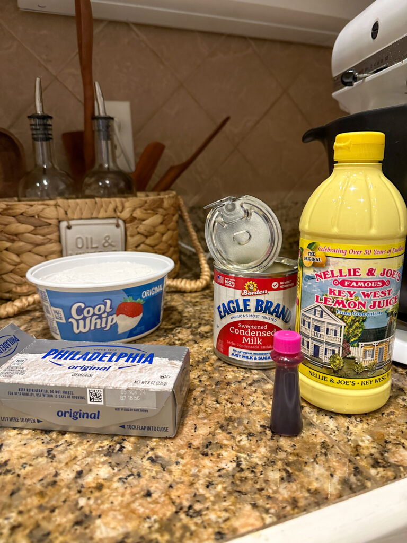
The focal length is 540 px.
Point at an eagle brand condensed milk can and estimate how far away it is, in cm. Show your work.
Location: (249, 281)
Edge pixels: (244, 195), (255, 367)
Apparent size = √((255 − 244)² + (367 − 195)²) = 172 px
Real size ≈ 15.0 cm
Depth = focal length × real size ÷ apparent size = 540 × 15.0 ÷ 172 = 47.1 cm
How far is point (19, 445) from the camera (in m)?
0.387
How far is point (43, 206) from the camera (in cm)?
60.0
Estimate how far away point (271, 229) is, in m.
0.462
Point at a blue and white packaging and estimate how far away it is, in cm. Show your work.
Location: (103, 298)
Edge pixels: (42, 300), (163, 296)
Apparent size = √((163 − 42)² + (300 − 296)²) = 121 px
Real size ≈ 11.4 cm
Depth = focal length × real size ÷ apparent size = 540 × 11.4 ÷ 121 = 50.9 cm
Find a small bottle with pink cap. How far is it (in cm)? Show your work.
Location: (286, 383)
Edge pixels: (287, 330), (287, 435)
Apparent size = 435 − 330 = 105 px
Real size ≈ 7.7 cm
Depth = focal length × real size ÷ apparent size = 540 × 7.7 ÷ 105 = 39.6 cm
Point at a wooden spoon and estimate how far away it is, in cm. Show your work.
Location: (185, 165)
Edge pixels: (156, 190), (229, 118)
Apparent size = √((229 − 156)² + (190 − 118)²) = 103 px
Real size ≈ 13.9 cm
Depth = focal length × real size ÷ apparent size = 540 × 13.9 ÷ 103 = 72.9 cm
